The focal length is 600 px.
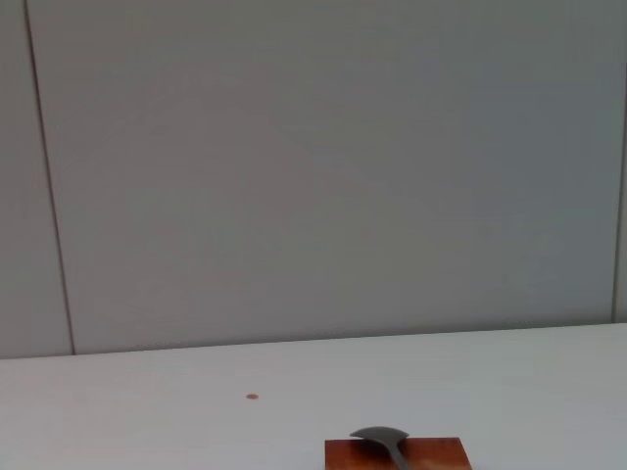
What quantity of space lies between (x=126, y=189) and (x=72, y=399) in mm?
140

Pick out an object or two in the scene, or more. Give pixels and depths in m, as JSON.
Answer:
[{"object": "spoon bowl", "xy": [382, 437], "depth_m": 0.271}, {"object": "orange-red block", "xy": [433, 454], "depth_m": 0.249}]

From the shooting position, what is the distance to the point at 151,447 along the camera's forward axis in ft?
0.989

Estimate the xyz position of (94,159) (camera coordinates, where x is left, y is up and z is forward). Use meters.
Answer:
(0.143, 0.053, 0.404)

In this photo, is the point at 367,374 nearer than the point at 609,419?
No

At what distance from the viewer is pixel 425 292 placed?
1.430 feet

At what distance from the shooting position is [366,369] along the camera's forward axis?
38.1 centimetres

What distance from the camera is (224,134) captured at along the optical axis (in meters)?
0.404

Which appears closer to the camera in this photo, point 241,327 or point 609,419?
point 609,419

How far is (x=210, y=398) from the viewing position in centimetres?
35.4

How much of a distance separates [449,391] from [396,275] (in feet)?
0.347

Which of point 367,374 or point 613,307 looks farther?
point 613,307

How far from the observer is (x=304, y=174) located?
1.355 feet

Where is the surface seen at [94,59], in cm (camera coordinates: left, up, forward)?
(13.7, 11.6, 39.0)

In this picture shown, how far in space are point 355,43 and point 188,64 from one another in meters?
0.110

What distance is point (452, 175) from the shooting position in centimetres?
41.8

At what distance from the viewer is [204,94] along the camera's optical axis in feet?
1.305

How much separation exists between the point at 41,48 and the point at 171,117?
0.091 metres
